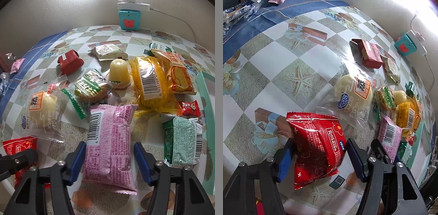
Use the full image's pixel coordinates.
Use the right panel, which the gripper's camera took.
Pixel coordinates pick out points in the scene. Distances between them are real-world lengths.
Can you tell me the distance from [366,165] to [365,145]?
0.104 metres

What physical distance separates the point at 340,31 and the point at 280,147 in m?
0.278

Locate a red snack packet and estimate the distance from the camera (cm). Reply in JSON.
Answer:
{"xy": [318, 145], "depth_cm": 9.1}

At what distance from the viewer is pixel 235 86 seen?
104 mm

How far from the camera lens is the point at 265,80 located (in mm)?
124

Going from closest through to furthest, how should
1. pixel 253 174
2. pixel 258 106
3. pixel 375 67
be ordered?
pixel 253 174
pixel 258 106
pixel 375 67

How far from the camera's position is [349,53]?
192 mm

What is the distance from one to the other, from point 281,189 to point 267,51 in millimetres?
228

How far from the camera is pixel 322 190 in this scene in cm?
12.1

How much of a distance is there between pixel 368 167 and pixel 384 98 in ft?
0.455

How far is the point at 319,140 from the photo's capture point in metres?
0.093

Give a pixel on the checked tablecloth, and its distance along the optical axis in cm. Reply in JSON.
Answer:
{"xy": [281, 54], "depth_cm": 14.0}

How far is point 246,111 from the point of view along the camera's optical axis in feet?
0.350

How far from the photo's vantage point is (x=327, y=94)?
15.6cm

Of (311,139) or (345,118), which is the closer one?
(311,139)

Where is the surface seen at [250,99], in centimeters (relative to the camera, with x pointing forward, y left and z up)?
(11.2, 11.3, 1.4)

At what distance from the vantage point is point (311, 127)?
0.312 feet

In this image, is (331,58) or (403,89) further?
(403,89)

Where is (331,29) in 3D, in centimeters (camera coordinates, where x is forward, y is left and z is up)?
(19.4, -0.9, 19.1)
